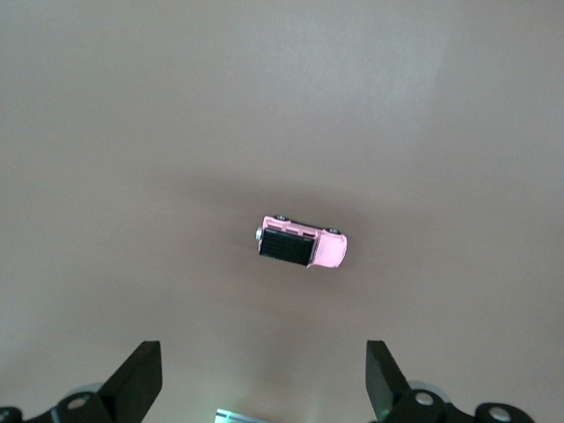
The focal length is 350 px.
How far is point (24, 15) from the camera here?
0.487 meters

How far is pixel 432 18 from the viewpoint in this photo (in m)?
0.438

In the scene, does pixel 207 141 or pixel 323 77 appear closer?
pixel 323 77

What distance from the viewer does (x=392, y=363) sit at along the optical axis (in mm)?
126

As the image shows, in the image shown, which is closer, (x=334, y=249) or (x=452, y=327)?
(x=334, y=249)

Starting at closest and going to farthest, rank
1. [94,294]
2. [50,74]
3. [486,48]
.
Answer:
1. [486,48]
2. [50,74]
3. [94,294]

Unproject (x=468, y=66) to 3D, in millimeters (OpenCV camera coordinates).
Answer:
(242, -189, 447)

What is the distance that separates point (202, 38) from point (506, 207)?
48.3cm

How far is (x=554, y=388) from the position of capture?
1.805 feet

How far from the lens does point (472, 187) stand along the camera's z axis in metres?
0.485

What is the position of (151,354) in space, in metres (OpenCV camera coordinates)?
(-0.053, 0.058, 0.140)

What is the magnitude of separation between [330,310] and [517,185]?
1.075ft

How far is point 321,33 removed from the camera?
455 millimetres

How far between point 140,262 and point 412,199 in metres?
0.435

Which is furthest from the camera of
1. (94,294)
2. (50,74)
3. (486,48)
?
(94,294)

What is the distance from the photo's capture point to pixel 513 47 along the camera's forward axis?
17.18 inches

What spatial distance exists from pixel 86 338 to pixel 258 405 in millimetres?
329

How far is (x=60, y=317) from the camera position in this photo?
0.610 m

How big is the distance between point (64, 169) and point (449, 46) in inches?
22.77

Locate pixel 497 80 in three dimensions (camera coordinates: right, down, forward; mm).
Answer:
(281, -171, 448)

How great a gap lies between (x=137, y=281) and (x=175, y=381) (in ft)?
0.659

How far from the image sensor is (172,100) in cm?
49.6

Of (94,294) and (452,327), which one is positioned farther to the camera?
(94,294)
